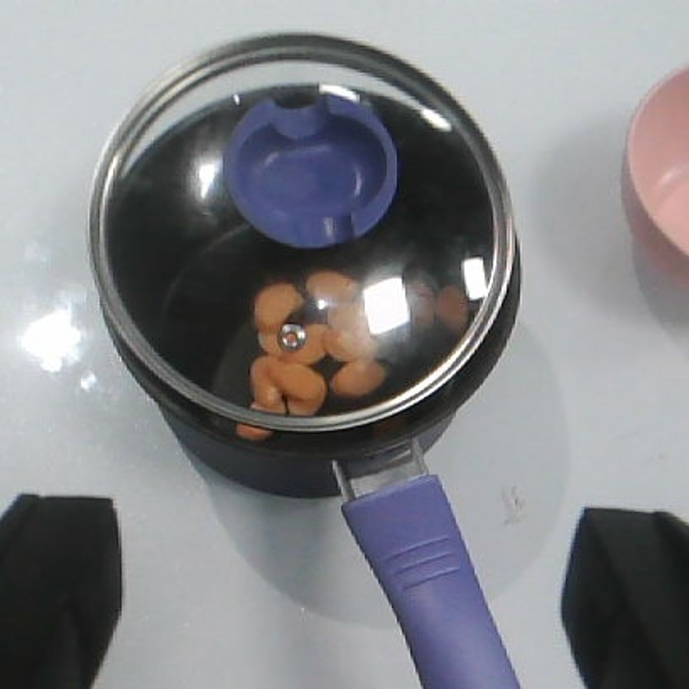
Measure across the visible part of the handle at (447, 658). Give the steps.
True span ≈ 2.7 cm
Edges: (418, 671), (499, 638)
Span in the image = √((499 − 418)² + (671 − 638)²) = 87 px
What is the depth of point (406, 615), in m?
0.268
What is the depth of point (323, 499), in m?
0.388
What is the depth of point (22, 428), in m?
0.396
